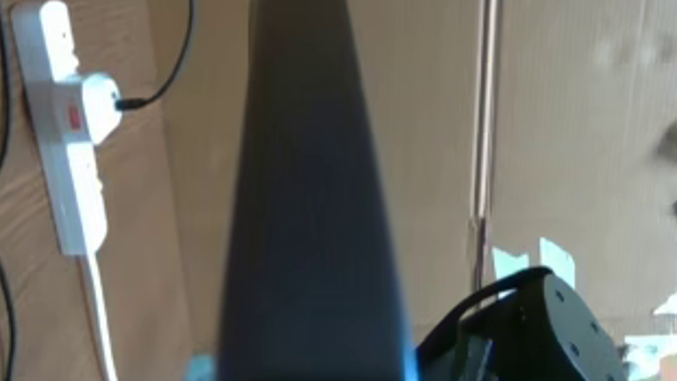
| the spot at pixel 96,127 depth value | 21.7 in |
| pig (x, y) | not in frame |
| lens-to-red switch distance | 21.2 in |
